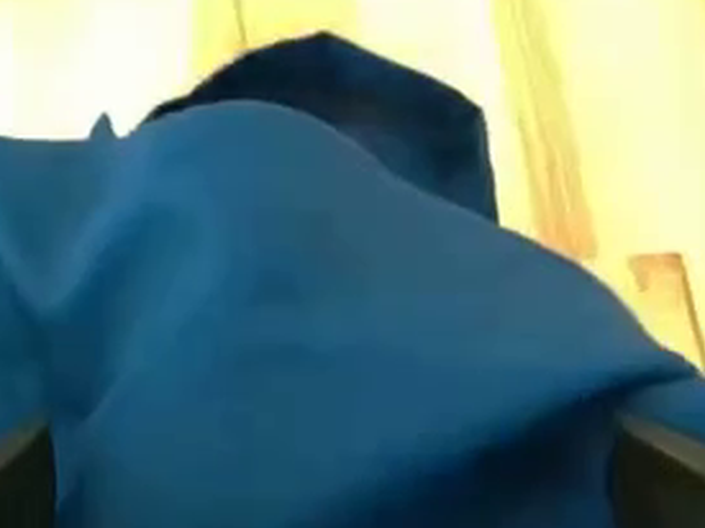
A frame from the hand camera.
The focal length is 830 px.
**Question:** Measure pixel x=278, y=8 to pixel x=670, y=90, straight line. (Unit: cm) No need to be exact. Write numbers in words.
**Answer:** thirteen centimetres

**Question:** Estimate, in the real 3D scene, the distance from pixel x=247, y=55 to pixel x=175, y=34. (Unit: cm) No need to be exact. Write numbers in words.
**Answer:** five centimetres

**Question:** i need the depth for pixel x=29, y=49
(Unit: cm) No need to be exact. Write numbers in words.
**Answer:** twenty-seven centimetres

